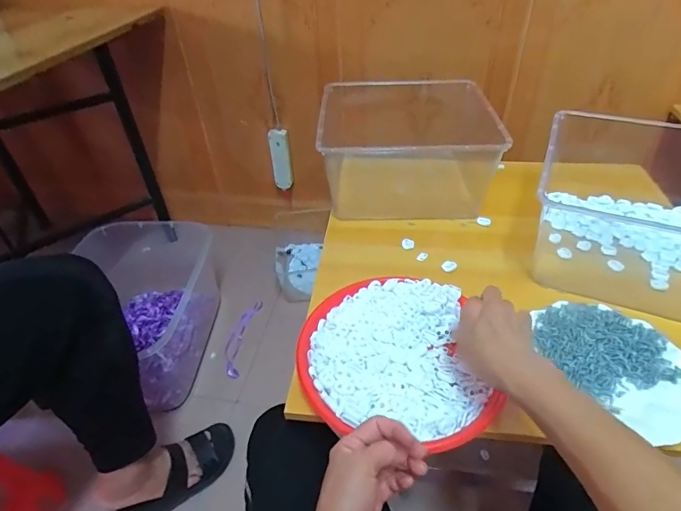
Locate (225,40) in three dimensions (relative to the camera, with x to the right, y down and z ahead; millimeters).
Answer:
(-291, -543, 1078)

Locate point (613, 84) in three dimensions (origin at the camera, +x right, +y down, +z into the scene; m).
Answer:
(0.633, -0.397, 0.989)

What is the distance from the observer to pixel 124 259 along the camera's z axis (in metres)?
1.241

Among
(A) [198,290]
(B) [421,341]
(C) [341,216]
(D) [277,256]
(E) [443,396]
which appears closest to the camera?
(E) [443,396]

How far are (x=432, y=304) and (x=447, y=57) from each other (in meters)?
0.736

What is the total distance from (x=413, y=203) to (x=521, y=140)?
51.7 centimetres

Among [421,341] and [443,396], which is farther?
[421,341]

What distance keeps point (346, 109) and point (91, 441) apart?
2.893 ft

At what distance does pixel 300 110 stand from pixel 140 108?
430 mm

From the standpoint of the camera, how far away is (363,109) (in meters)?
1.092

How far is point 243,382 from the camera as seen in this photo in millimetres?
1056

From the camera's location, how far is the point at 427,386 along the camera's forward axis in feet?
1.552

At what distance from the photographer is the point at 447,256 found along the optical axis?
2.131ft

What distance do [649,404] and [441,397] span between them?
0.719 ft

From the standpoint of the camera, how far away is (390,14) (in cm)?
97.1

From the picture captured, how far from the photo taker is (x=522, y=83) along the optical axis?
102.1 centimetres

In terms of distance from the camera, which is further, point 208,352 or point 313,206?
point 313,206

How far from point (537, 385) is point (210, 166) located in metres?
1.171

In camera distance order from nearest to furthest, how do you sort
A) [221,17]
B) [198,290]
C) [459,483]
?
[459,483] < [221,17] < [198,290]

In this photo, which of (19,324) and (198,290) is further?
(198,290)

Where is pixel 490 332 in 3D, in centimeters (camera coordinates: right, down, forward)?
(14.6, 7.5, 41.4)

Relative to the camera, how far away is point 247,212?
144.2cm

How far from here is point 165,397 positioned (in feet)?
3.175
